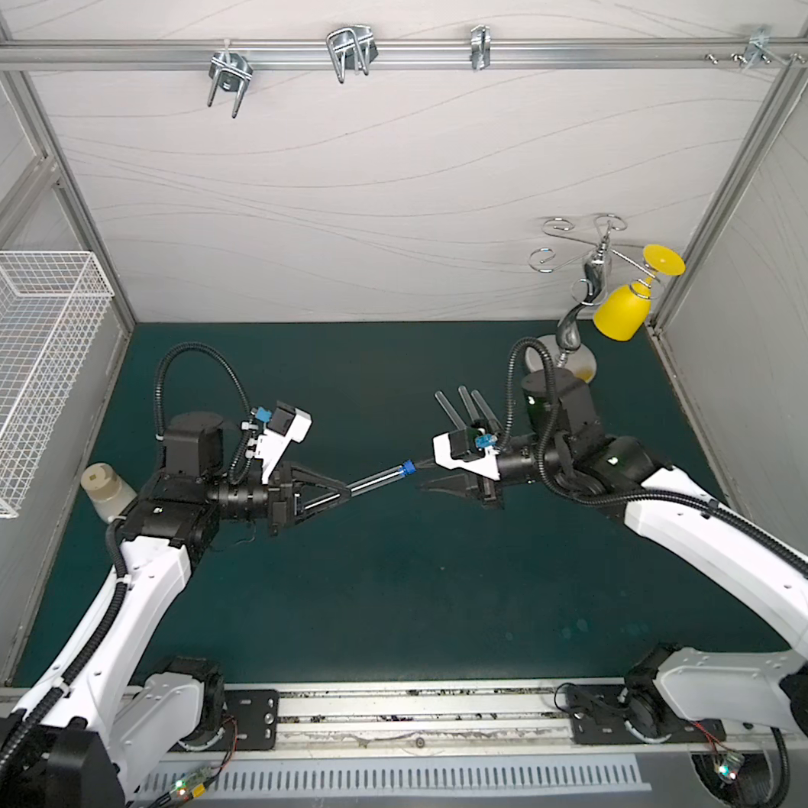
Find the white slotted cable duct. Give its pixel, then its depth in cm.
(171, 780), 69.9 cm
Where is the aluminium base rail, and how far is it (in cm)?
(322, 725), 75.9 cm
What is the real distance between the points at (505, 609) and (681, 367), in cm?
70.8
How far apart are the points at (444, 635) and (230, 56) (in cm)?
89.2
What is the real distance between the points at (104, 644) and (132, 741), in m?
0.122
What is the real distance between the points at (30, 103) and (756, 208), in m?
1.218
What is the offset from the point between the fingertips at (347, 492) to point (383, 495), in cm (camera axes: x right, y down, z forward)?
4.6, 0.4, 0.4
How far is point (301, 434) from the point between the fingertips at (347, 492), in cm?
10.0
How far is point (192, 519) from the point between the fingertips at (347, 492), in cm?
19.6
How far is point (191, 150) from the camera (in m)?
0.958
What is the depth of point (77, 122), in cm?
92.1
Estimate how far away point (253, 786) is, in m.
0.702
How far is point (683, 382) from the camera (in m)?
1.198
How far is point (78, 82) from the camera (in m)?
0.875
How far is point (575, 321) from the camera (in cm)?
107.6
